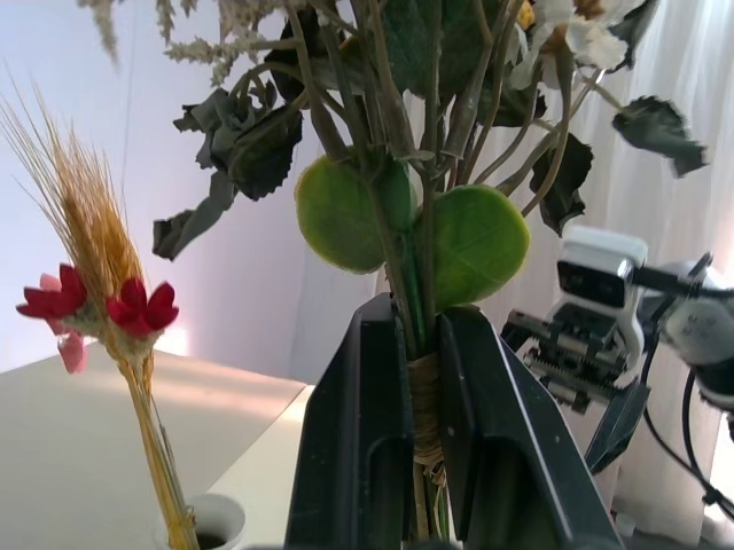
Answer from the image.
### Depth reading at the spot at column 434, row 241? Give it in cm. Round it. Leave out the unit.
8

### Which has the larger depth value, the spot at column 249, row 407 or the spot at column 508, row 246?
spot at column 249, row 407

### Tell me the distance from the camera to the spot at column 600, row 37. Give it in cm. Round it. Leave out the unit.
9

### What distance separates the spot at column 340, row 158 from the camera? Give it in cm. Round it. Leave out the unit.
8

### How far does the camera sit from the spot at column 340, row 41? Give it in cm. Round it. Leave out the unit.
8

